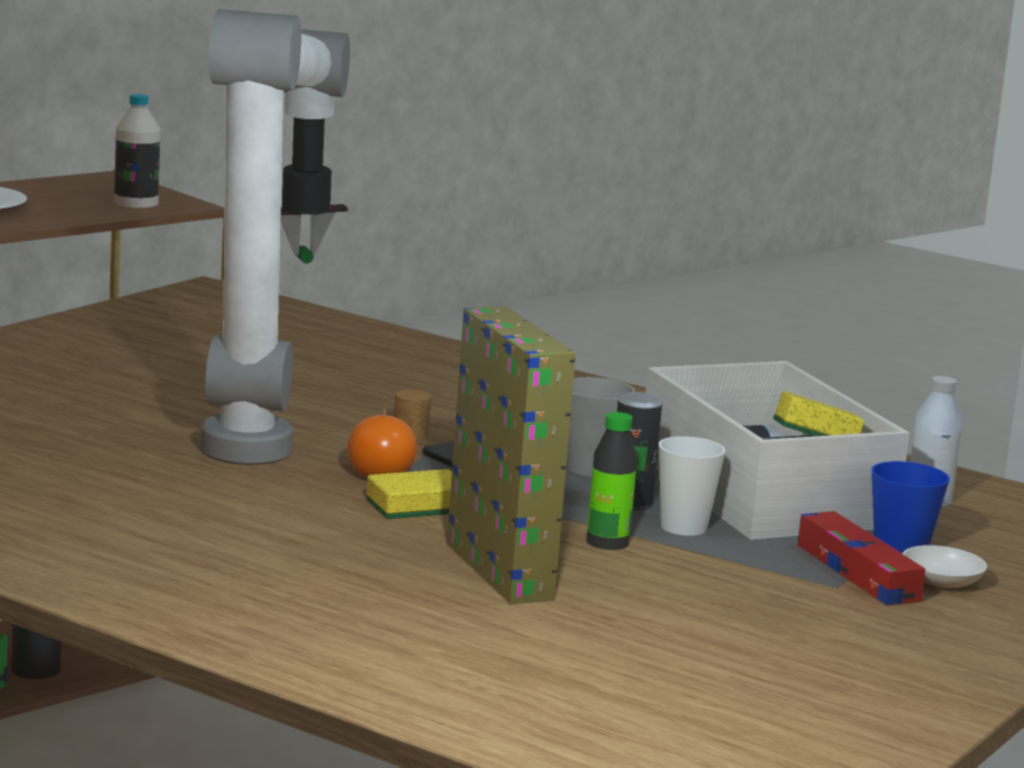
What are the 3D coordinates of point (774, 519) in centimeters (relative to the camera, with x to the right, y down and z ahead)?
(30.7, 15.8, 277.0)

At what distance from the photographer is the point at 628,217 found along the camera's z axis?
6671 mm

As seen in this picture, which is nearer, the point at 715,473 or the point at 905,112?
the point at 715,473

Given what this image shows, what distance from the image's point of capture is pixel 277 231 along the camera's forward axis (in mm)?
2818

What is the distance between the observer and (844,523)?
272.3 cm

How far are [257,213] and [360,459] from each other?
12.50 inches

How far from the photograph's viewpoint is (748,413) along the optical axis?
306.4 cm

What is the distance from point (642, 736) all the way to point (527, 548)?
0.34 meters

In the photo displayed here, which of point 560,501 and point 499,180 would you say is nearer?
point 560,501

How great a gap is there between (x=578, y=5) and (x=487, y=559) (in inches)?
155.25

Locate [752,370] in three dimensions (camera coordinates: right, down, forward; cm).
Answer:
(30.9, -1.7, 304.7)

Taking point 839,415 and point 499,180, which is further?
point 499,180

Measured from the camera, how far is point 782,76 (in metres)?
6.97

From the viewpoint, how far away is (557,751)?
2182 millimetres

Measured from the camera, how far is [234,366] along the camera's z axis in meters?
2.87

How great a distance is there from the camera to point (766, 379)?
120.44 inches

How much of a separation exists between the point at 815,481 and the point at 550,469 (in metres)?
0.43
